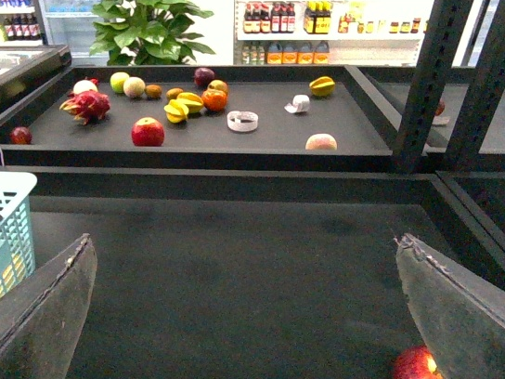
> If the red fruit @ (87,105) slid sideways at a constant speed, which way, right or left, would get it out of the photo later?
right
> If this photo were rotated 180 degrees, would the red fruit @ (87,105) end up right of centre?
yes
